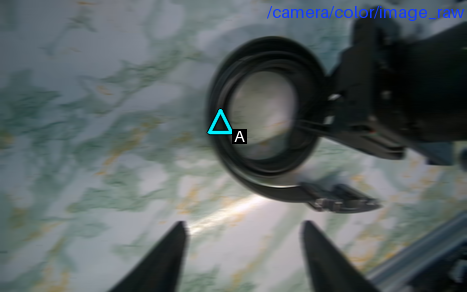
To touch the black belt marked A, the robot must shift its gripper 2 centimetres left, 3 centimetres up and 9 centimetres forward.
